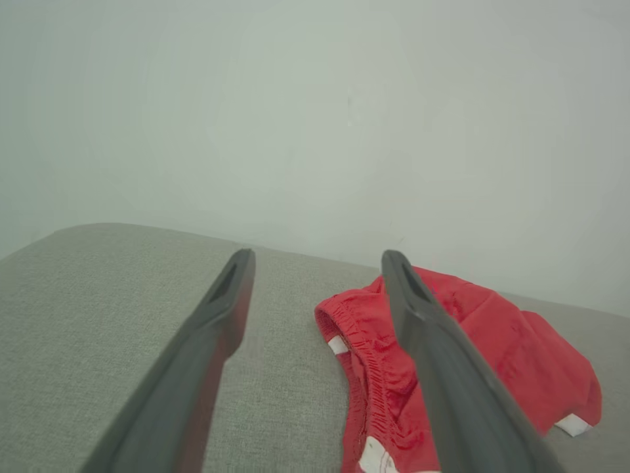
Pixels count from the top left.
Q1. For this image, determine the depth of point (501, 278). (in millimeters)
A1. Close to 735mm.

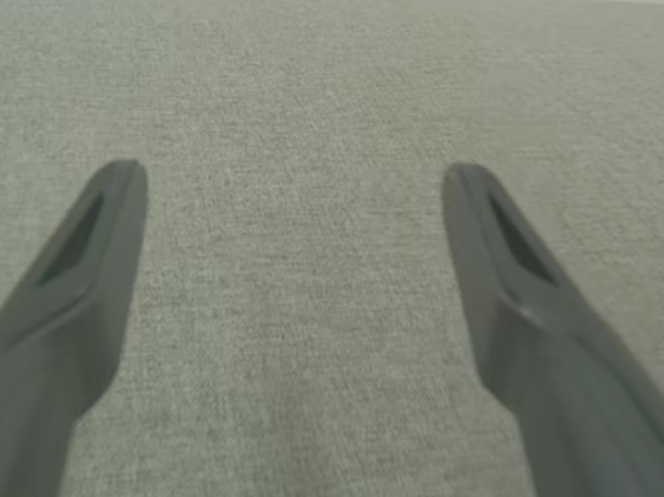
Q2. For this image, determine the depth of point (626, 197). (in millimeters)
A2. Close to 250mm.

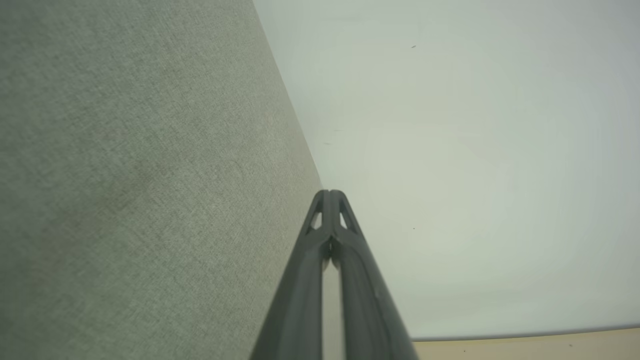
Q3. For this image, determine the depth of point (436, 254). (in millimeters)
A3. Close to 881mm.

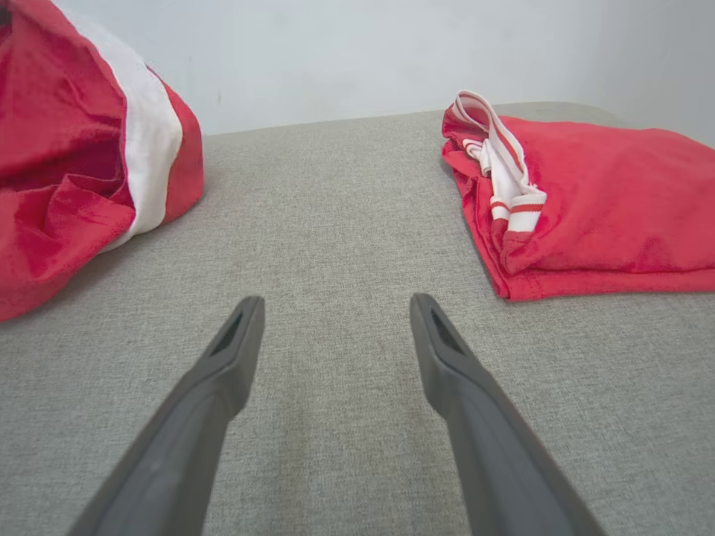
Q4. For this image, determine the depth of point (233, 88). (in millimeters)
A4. Close to 570mm.

